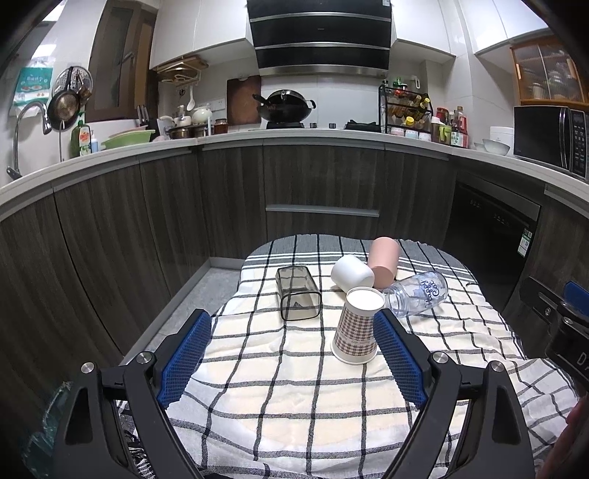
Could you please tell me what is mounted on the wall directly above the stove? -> A black range hood.
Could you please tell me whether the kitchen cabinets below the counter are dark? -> Yes, they are.
the depth at the cloth-covered table located at 295,398 (cm)? -> 23.6 cm
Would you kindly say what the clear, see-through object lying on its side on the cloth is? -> A plastic bottle.
